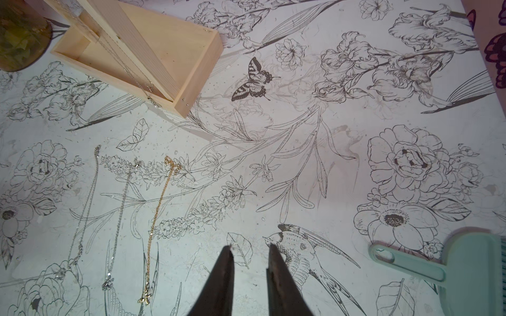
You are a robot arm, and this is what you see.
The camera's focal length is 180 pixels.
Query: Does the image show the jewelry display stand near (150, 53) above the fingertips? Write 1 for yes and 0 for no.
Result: 1
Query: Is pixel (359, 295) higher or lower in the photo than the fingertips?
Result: lower
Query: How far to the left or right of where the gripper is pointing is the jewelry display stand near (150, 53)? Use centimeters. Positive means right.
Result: -12.4
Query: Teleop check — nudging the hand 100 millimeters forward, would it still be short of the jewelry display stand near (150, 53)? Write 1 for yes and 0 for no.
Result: 1
